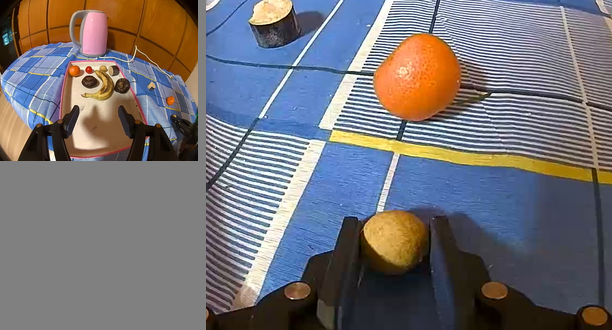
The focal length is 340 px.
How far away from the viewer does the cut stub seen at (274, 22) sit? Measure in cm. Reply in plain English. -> The cut stub seen at (274, 22) lies at roughly 18.9 cm from the camera.
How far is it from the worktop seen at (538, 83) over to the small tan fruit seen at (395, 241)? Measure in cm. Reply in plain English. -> The Euclidean distance from the worktop seen at (538, 83) to the small tan fruit seen at (395, 241) measures 12.4 cm.
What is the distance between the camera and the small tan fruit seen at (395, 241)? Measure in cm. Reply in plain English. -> The small tan fruit seen at (395, 241) sits 10.6 cm from the camera.
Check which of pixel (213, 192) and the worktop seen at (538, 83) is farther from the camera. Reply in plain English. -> Of the two, pixel (213, 192) and the worktop seen at (538, 83), the farther is the worktop seen at (538, 83).
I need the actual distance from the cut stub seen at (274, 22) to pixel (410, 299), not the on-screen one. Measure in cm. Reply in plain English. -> The distance of the cut stub seen at (274, 22) from pixel (410, 299) is about 18.0 cm.
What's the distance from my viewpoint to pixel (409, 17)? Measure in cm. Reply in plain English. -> The camera sees pixel (409, 17) at a depth of 21.6 cm.
